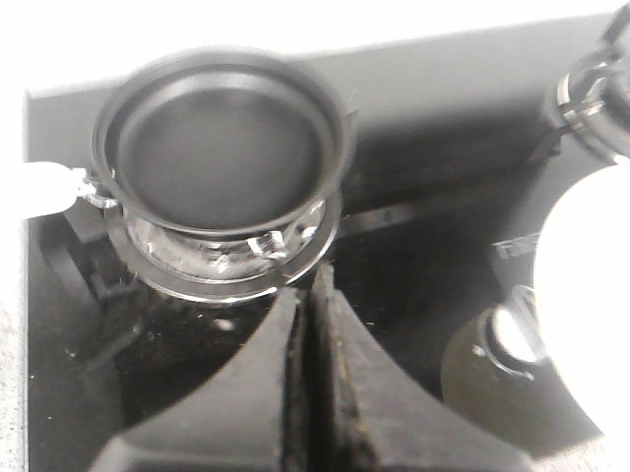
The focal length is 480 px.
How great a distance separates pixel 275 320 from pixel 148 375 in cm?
25.2

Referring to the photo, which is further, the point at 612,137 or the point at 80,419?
the point at 612,137

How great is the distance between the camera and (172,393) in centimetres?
30.6

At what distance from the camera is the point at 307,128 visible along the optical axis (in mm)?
371

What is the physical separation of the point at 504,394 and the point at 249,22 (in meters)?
0.48

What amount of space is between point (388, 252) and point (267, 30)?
13.80 inches

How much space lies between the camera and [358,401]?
0.209 feet

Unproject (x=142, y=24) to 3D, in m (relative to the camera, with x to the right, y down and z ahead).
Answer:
(-0.193, -0.211, 0.540)

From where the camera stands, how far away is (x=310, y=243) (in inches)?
14.85

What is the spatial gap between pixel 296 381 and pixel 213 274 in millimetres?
278

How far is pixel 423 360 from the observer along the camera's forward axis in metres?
0.33

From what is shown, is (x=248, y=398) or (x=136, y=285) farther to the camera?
(x=136, y=285)

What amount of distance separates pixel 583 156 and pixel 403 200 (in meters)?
0.19

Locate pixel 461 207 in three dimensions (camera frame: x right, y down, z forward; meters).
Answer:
(0.125, -0.005, 0.415)

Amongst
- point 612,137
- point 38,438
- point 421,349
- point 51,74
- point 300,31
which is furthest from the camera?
point 300,31

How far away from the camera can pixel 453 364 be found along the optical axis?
0.33 metres

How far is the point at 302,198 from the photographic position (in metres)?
0.32

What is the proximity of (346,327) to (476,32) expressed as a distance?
24.50 inches

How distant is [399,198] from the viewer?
0.42m

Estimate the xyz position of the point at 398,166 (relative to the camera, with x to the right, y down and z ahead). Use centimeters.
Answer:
(7.6, -4.4, 44.4)

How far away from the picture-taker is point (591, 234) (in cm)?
27.8

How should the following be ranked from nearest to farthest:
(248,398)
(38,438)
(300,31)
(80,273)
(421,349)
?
(248,398) < (38,438) < (421,349) < (80,273) < (300,31)

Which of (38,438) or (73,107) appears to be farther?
(73,107)
